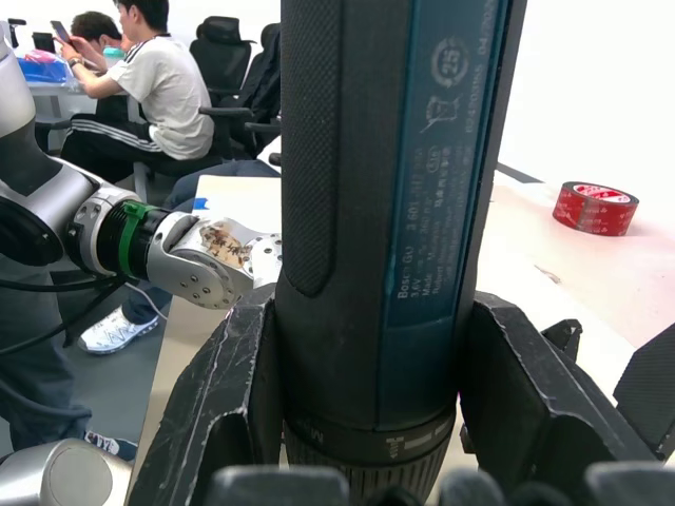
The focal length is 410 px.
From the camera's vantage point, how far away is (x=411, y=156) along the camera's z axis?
0.057 m

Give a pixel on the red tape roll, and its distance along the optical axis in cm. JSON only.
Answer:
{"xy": [595, 207], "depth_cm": 59.4}

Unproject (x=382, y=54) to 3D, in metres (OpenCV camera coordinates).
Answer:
(0.005, -0.025, 0.054)

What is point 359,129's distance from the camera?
5.7 centimetres

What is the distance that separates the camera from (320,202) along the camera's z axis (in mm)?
61

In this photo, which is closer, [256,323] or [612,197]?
[256,323]

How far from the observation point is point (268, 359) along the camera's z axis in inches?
2.76

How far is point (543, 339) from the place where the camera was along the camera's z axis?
6.7 centimetres

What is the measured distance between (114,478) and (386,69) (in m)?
0.437

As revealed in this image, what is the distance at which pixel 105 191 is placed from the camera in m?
0.301

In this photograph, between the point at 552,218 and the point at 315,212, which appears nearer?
the point at 315,212

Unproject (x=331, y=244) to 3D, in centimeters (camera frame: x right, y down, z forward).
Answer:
(-0.2, -0.1, 6.2)

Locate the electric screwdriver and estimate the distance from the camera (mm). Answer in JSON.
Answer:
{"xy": [394, 200], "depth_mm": 58}

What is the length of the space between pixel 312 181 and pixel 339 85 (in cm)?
1.4

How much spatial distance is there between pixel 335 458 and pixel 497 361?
35 millimetres

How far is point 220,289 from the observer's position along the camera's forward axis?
283mm

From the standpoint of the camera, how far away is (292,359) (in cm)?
7.5

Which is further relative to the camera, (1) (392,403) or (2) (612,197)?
(2) (612,197)

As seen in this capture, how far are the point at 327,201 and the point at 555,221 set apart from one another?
26.25 inches
